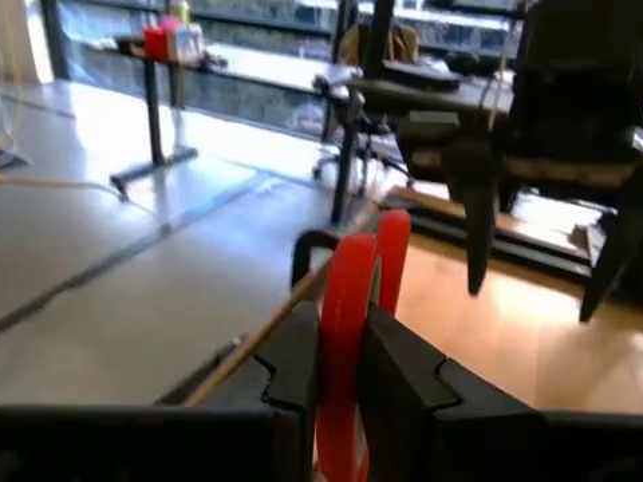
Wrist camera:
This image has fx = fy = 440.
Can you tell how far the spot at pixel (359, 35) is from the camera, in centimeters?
295.4 centimeters

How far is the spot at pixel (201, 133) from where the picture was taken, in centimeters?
359.7 centimeters

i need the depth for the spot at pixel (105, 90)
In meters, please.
4.197 meters

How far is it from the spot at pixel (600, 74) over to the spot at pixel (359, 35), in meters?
3.055 meters

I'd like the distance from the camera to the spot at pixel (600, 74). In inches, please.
7.9 inches

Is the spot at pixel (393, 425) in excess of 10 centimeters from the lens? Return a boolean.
false

